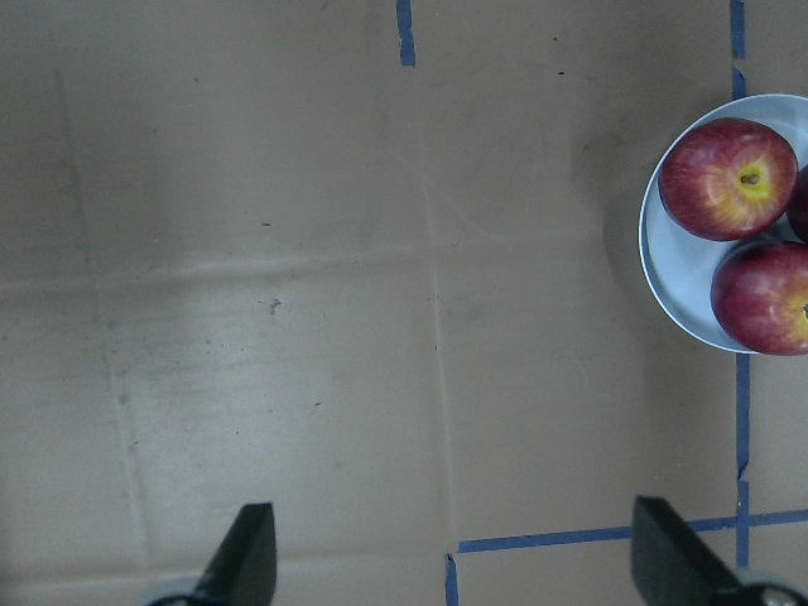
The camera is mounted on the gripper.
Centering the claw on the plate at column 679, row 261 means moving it 18.8 cm right and 6.3 cm up.
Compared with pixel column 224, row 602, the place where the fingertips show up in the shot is higher.
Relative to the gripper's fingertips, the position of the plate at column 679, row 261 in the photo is higher.
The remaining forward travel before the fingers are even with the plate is 27.6 cm.
